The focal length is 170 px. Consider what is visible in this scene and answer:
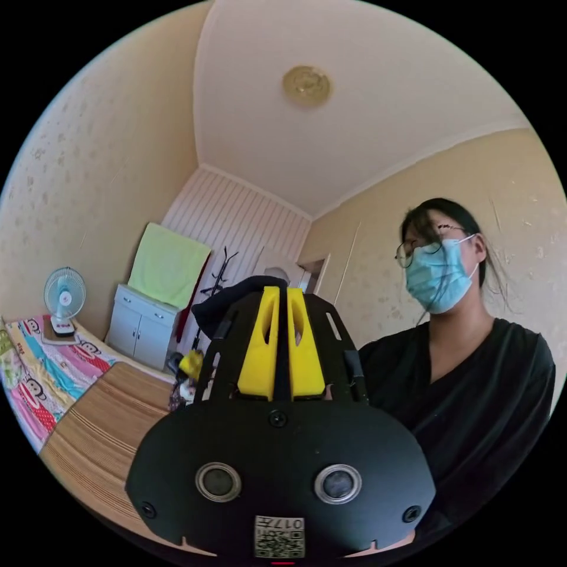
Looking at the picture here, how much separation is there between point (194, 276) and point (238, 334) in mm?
1949

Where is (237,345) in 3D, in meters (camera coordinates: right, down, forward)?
(-0.024, 0.028, 0.076)

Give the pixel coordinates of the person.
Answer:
(466, 378)

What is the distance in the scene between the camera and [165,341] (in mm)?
1460

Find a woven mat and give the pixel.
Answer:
(103, 425)

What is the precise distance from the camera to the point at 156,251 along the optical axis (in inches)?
61.72

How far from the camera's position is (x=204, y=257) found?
1784mm

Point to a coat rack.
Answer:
(218,278)

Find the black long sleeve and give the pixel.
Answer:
(230, 297)

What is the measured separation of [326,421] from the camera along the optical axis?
0.144ft

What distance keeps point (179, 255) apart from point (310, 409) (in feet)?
6.892

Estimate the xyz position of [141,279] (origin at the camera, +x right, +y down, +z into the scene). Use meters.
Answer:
(-1.685, -0.108, 1.483)

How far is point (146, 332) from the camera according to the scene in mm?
1384

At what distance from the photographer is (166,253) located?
161.7 cm

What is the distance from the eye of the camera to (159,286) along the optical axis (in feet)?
5.134

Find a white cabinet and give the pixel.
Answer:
[138, 331]

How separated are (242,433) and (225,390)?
0.021 m

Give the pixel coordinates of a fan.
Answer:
(64, 297)

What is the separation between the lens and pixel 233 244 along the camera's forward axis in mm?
2058
